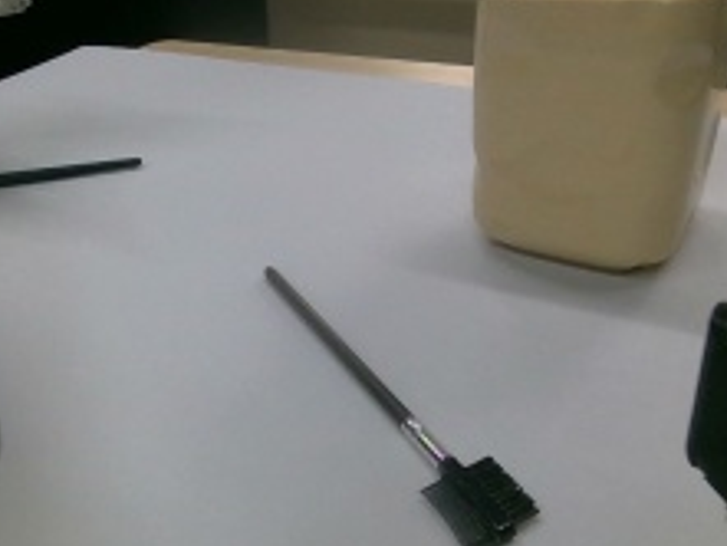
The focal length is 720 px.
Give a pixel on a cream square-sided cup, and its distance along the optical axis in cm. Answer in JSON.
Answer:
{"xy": [603, 97], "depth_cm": 26.0}

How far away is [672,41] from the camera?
244 millimetres

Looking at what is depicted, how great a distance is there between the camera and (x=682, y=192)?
11.09 inches

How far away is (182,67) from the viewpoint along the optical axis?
0.601m

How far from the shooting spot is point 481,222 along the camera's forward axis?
320mm

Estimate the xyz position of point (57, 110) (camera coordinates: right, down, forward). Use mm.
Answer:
(-240, -128, 535)

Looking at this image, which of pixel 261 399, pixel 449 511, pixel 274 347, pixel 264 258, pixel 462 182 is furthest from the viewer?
pixel 462 182

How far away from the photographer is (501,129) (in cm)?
28.8

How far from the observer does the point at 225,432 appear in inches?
9.39

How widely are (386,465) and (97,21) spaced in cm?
109.2

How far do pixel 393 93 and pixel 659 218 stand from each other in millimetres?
260

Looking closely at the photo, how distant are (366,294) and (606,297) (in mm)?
93

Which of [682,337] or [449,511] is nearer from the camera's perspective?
[449,511]

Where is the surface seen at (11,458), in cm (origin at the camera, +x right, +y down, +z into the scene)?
(-12.1, 6.4, 23.1)

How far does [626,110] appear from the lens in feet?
0.850

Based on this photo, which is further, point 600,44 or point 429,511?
point 600,44

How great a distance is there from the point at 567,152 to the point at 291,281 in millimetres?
123

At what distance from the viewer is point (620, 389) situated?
0.248 meters
